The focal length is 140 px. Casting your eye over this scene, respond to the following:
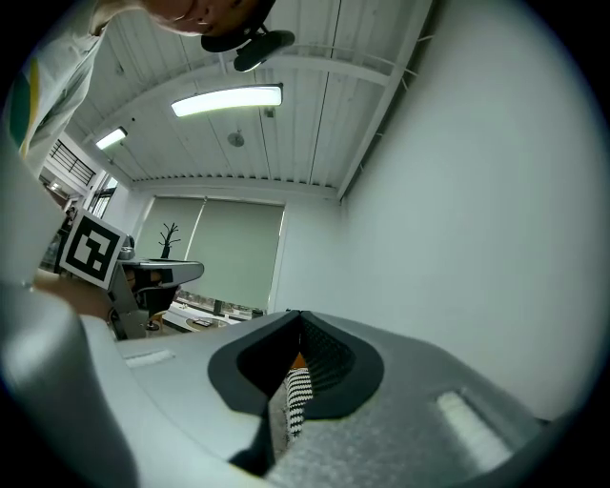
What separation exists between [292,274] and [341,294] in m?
0.835

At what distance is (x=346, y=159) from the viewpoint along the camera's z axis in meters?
1.877

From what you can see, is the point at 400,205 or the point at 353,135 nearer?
the point at 400,205

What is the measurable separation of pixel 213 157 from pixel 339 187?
7.454ft

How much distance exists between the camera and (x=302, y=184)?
2506 millimetres

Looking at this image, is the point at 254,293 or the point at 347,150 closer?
the point at 347,150

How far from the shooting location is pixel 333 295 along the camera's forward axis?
210.9 centimetres

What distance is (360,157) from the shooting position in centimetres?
158.6

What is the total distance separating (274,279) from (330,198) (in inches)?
66.77

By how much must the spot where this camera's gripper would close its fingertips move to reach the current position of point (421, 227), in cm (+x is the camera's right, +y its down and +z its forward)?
(77.3, -15.2, 67.6)

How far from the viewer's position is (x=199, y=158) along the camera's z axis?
1981 mm

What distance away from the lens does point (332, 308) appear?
6.760 ft

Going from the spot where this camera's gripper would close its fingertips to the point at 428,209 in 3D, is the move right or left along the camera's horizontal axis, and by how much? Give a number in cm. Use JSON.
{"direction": "right", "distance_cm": 78.7}

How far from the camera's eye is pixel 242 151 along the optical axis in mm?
1874

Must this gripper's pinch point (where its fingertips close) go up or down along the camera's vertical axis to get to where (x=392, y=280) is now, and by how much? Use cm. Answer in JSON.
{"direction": "down", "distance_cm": 25.6}

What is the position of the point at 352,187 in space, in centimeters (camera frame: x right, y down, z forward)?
(78.3, -90.8, 221.0)

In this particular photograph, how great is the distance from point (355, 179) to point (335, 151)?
55.7 centimetres

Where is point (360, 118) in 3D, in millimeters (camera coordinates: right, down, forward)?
(635, -1401, 1261)

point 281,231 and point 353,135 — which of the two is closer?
point 353,135

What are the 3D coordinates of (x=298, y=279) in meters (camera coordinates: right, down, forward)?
(-0.089, 0.573, 2.154)

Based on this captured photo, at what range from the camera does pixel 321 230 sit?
2.381m

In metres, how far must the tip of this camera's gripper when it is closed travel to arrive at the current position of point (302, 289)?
2.118

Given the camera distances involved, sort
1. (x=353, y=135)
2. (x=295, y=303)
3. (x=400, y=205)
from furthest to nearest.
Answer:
(x=295, y=303) → (x=353, y=135) → (x=400, y=205)

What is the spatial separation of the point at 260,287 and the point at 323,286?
3.286 ft

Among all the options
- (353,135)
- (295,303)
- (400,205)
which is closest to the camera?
(400,205)

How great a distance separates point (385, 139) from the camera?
1215 mm

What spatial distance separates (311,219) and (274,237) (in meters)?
0.707
